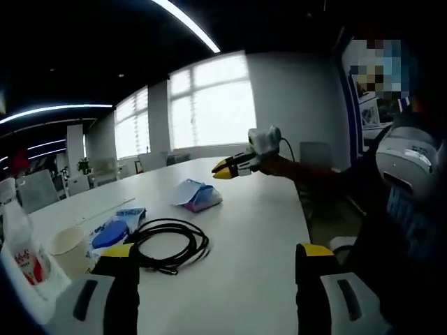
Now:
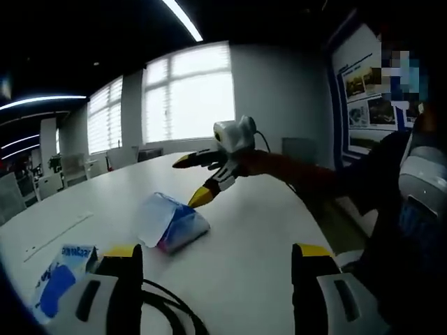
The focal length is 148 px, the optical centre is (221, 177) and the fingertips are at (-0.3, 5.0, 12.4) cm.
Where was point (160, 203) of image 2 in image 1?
[190, 184]
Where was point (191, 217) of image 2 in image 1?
[210, 190]
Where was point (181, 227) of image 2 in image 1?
[203, 196]
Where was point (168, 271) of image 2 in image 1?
[193, 220]
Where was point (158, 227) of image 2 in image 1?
[190, 195]
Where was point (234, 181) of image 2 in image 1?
[250, 172]
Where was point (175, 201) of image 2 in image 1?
[201, 183]
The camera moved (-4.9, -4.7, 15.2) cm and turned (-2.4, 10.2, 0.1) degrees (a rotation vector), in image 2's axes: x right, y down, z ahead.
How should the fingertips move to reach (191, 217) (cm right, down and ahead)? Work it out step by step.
Match in image 1: (210, 190)
Lens distortion: too large to triangulate
Depth ~ 23.7 cm
Right of the camera ~ -5.1 cm
Down from the camera ~ 6.7 cm
From the fingertips = (right, down, depth) - fingertips = (-5.1, 6.7, 23.7) - (-0.3, 5.0, 12.4) = (-4.8, 1.7, 11.3) cm
Would closing now pinch that exact spot? no
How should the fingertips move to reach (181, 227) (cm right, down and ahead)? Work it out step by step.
Match in image 1: (203, 196)
Lens distortion: too large to triangulate
Depth ~ 22.2 cm
Right of the camera ~ -6.5 cm
Down from the camera ~ 8.1 cm
From the fingertips = (right, down, depth) - fingertips = (-6.5, 8.1, 22.2) - (-0.3, 5.0, 12.4) = (-6.2, 3.1, 9.8) cm
Would closing now pinch that exact spot? no
